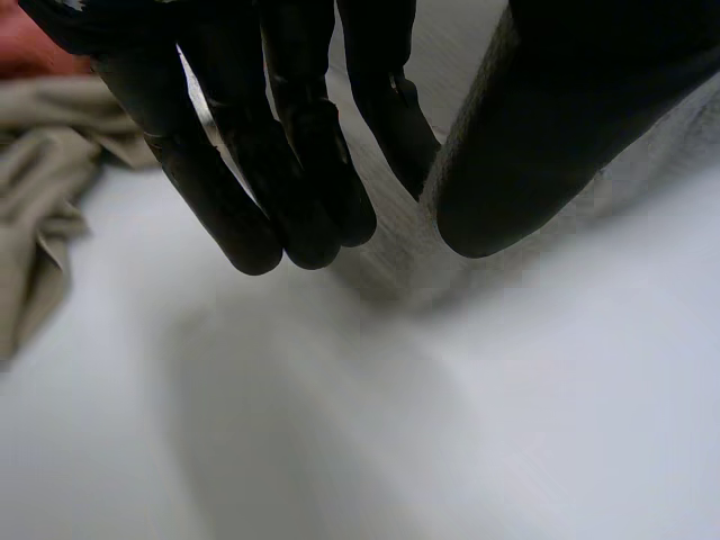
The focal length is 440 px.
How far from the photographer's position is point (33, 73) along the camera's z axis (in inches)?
9.96

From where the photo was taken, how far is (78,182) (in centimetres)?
25.5

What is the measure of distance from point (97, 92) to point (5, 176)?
0.220ft

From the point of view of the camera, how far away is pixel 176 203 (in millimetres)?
250

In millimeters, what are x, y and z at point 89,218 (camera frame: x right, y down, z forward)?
(-156, -32, 251)

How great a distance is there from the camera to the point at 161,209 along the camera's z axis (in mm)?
254

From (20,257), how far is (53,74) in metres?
0.12

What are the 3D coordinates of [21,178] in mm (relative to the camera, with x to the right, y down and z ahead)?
(-179, -50, 231)

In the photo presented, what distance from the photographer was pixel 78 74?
254mm

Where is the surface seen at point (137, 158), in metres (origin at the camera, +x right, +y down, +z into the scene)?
(-0.141, -0.073, 0.276)

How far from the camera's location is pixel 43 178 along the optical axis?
0.23m

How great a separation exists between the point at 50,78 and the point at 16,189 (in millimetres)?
74

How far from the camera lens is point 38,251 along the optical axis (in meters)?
0.22

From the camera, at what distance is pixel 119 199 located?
0.26m

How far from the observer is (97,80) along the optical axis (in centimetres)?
24.7

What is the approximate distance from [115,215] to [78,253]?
0.04 m
